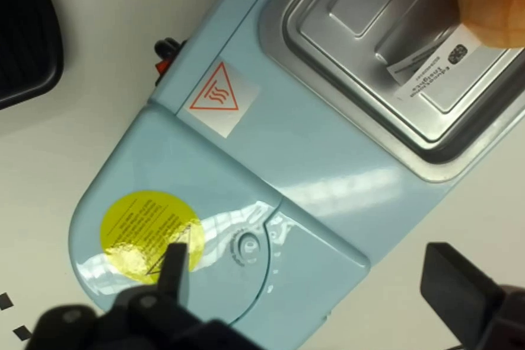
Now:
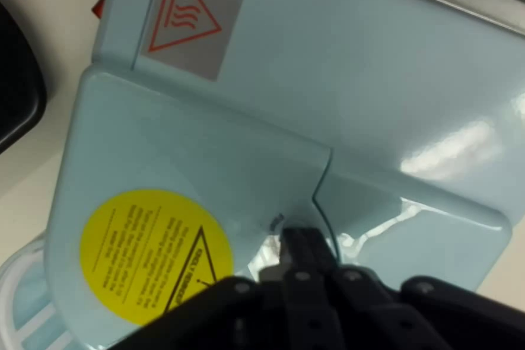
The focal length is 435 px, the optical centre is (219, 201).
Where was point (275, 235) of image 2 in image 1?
[234, 240]
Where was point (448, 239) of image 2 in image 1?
[334, 266]
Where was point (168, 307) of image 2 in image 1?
[152, 269]
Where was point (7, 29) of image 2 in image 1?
[43, 8]
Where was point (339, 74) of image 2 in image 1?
[299, 155]
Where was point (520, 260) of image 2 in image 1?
[384, 288]
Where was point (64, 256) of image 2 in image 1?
[90, 220]
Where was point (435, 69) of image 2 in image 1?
[352, 167]
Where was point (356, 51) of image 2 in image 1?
[311, 145]
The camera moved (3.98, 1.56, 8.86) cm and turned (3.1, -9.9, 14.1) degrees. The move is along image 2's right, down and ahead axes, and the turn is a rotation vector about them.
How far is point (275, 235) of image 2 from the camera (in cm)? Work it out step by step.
Same point in image 1: (234, 240)
Lens distortion: small
Corrected for the turn = (234, 240) rotated by (-3.1, 9.9, -14.1) degrees = (322, 250)
Shift in x = 322 - 275 = 47 px
Pixels from centre = 322 - 219 = 103 px
Depth = (focal length · move right - pixels from centre · move ahead) / shift = (435 · 3.98 - 103 · 8.86) / 47 = (1731.3 - 912.58) / 47 = 818.72 / 47 = 17.4 cm
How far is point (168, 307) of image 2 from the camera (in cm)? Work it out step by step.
Same point in image 1: (152, 269)
Lens distortion: small
Corrected for the turn = (152, 269) rotated by (-3.1, 9.9, -14.1) degrees = (248, 298)
Shift in x = 248 - 168 = 80 px
Pixels from centre = 248 - 219 = 29 px
Depth = (focal length · move right - pixels from centre · move ahead) / shift = (435 · 3.98 - 29 · 8.86) / 80 = (1731.3 - 256.94) / 80 = 1474.36 / 80 = 18.4 cm
